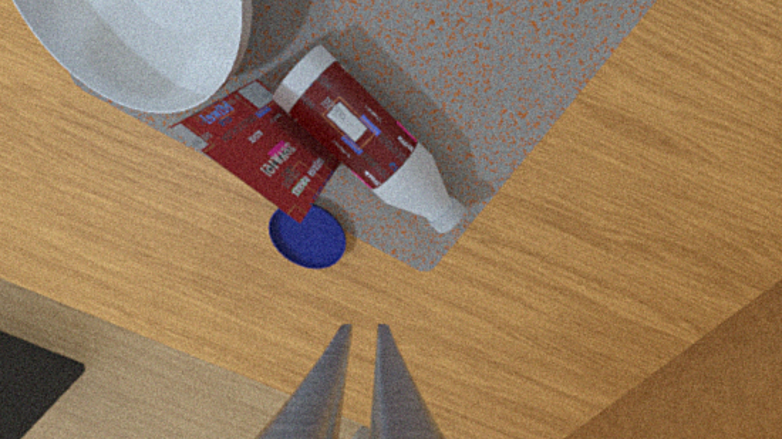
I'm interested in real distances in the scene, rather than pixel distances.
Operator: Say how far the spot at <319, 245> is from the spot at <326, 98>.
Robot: Approximately 17.8 cm.
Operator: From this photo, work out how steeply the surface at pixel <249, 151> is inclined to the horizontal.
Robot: Approximately 90°.
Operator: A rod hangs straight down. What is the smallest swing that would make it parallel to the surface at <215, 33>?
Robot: Approximately 66°.
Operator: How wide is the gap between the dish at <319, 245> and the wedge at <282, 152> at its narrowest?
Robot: Approximately 3.8 cm.
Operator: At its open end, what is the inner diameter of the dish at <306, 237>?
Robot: Approximately 7.7 cm.
